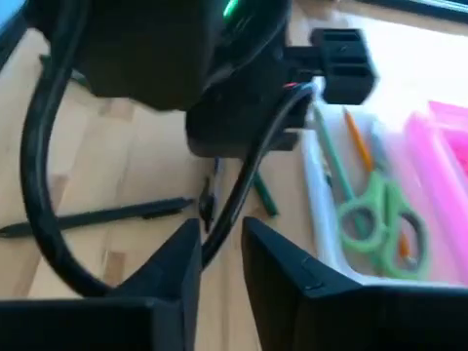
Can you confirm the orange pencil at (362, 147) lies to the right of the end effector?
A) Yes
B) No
A)
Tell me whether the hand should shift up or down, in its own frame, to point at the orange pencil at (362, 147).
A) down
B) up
A)
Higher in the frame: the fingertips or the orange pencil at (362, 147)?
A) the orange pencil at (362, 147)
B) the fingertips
A)
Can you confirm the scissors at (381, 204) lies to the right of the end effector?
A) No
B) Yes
B)
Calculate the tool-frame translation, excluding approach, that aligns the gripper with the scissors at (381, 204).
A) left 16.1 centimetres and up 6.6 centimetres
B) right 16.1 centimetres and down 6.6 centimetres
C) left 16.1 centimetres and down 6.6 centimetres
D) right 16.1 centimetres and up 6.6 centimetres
B)
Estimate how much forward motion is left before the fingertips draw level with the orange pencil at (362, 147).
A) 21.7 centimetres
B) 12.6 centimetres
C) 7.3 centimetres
A)
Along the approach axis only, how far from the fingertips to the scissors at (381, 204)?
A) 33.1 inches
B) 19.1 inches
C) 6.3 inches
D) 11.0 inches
C)
